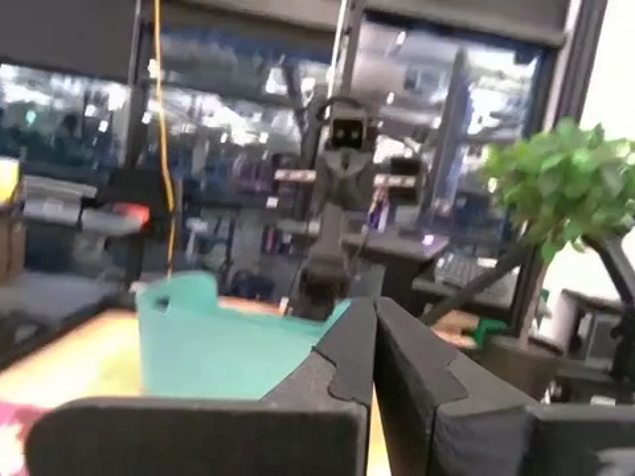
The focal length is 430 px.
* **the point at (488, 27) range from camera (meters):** 2.970
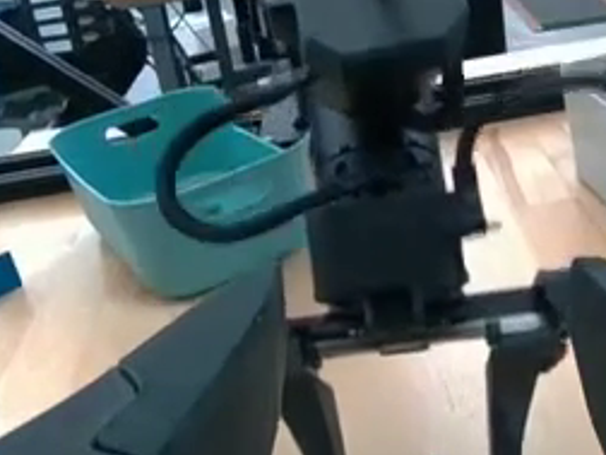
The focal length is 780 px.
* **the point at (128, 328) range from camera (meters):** 0.504
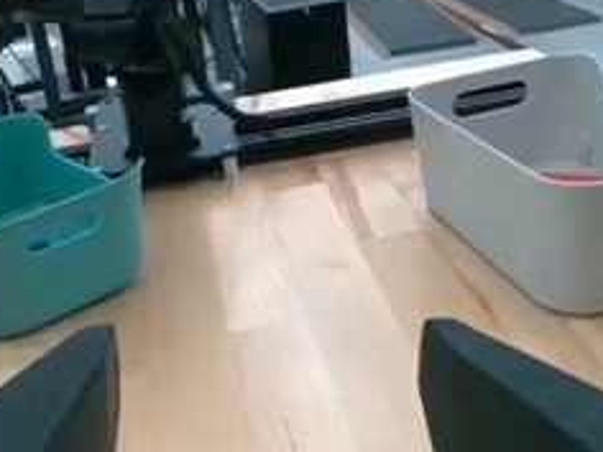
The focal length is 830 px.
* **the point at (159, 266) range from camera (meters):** 0.551
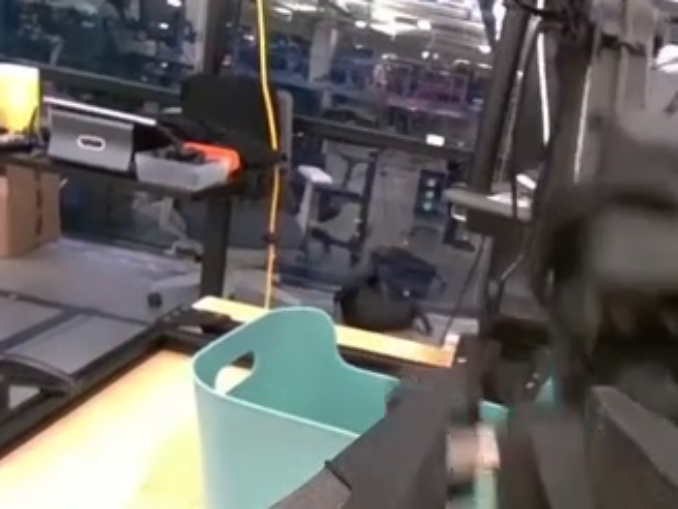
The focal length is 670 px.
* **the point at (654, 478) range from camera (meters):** 0.069
